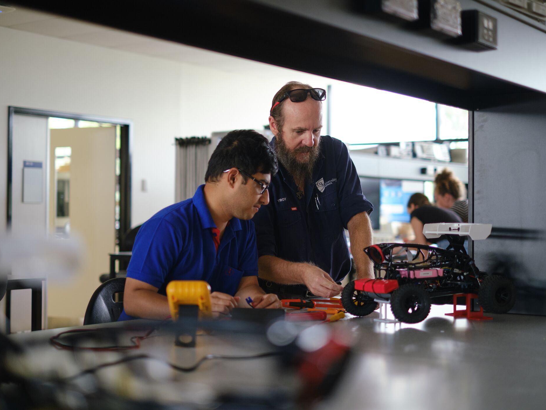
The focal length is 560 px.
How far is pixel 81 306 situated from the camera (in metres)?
5.83

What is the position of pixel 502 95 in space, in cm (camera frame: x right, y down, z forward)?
(69, -33, 170)

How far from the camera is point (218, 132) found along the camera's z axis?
6.10 meters

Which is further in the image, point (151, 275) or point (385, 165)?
point (385, 165)

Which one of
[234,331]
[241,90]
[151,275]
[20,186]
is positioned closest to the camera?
[234,331]

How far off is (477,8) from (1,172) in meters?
4.93

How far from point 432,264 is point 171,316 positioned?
0.70 m

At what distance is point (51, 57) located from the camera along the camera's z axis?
5.56 metres

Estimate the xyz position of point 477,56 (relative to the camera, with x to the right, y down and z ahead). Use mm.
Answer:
(430, -310, 1191)

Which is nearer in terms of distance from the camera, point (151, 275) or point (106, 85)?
point (151, 275)

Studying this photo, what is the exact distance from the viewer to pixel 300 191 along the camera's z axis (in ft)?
6.52

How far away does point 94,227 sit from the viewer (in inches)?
246

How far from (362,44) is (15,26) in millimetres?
5050

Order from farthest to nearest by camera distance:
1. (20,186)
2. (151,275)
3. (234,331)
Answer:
(20,186) → (151,275) → (234,331)

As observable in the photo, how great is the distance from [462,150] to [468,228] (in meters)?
6.01

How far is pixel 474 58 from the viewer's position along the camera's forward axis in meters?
1.18

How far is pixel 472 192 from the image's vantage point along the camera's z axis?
1.80 m

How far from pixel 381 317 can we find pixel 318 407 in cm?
95

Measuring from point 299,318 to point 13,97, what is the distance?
4.80 m

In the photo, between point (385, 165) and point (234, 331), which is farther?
point (385, 165)

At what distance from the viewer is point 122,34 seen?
517 cm

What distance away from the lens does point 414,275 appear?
1.36 metres

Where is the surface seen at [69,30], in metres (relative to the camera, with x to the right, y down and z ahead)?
(-1.90, -1.64, 5.24)
